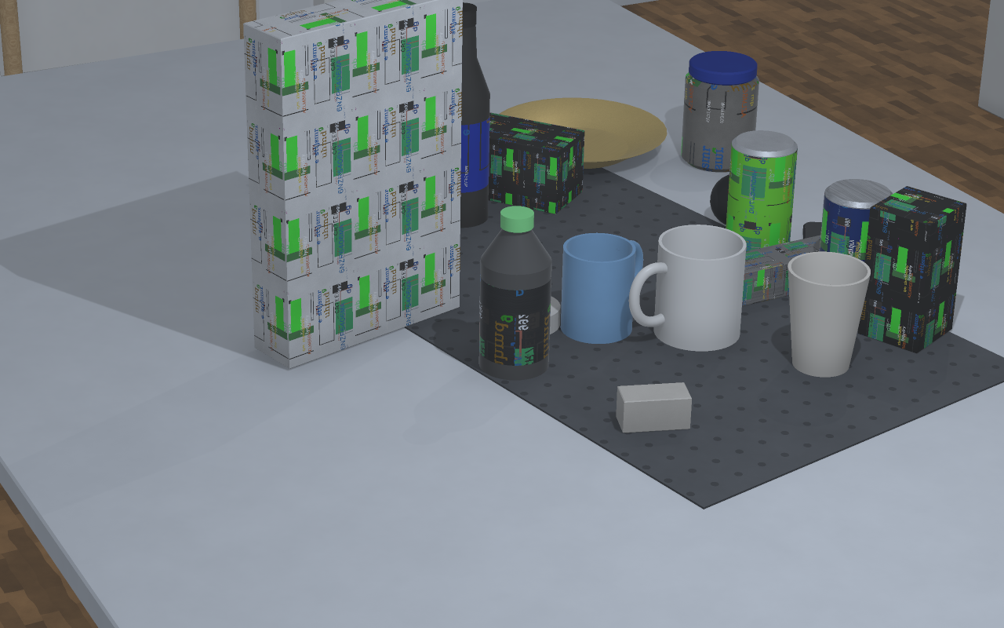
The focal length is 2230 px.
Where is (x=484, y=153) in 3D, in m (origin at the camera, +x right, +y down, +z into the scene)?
(-0.018, -0.166, 2.306)

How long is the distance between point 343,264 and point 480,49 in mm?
865

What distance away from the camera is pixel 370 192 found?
6.651 ft

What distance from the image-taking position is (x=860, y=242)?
211.1cm

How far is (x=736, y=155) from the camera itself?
2.225 m

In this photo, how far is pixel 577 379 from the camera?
6.652ft

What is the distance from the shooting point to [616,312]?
6.833 ft

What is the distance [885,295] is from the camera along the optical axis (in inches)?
82.12

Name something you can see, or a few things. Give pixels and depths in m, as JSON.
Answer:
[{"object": "mug", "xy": [695, 288], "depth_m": 2.055}, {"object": "cup", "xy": [825, 310], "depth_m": 2.002}]

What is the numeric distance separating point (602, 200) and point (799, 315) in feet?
1.420

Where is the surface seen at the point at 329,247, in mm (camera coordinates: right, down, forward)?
(-156, -60, 2017)

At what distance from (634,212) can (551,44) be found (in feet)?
1.801

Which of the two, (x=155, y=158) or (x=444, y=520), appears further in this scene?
(x=155, y=158)

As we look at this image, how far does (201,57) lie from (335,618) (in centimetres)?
127.1

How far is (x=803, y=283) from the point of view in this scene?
1999 millimetres

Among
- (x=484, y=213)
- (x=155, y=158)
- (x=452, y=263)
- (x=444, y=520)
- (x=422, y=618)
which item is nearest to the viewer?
(x=422, y=618)

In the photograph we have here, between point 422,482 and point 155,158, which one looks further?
point 155,158

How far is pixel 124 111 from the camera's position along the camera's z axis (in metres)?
2.622
